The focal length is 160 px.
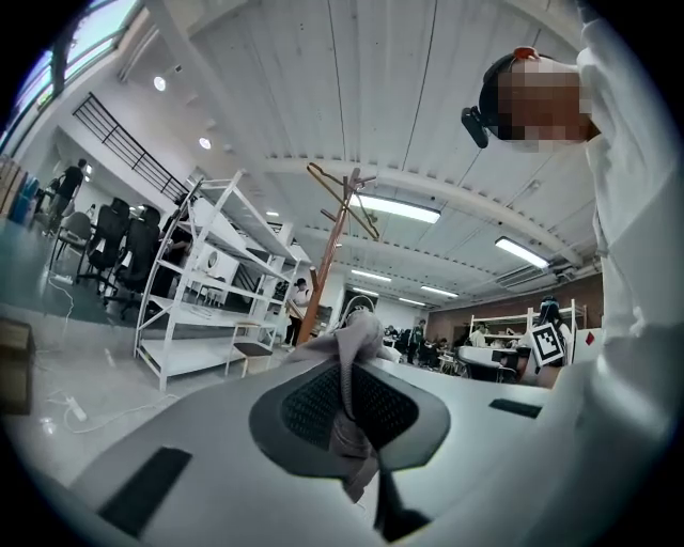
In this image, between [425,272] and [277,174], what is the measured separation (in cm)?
429.1

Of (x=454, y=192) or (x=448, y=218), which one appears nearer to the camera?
(x=454, y=192)

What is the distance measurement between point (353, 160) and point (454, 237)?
2206mm

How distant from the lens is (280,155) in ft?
6.404

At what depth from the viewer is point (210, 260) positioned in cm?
418.4

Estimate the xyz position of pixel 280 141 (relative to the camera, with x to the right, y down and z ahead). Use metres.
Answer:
(-0.830, -1.745, 1.723)

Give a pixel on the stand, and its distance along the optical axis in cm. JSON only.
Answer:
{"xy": [328, 255], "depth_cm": 56.9}

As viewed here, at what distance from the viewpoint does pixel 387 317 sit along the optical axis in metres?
5.076

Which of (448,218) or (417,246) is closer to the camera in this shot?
(448,218)

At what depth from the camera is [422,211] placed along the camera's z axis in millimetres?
1805

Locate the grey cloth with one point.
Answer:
(350, 399)

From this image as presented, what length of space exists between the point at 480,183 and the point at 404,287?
370.6 centimetres

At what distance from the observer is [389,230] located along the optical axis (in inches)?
120.64

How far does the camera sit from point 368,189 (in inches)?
87.34

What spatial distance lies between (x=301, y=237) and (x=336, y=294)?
2.061 m

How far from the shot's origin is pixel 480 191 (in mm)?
1576

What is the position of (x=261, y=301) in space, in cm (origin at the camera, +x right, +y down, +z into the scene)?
(-155.8, 55.3, 287.2)

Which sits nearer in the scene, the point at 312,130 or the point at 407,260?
the point at 312,130

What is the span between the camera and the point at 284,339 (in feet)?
10.350
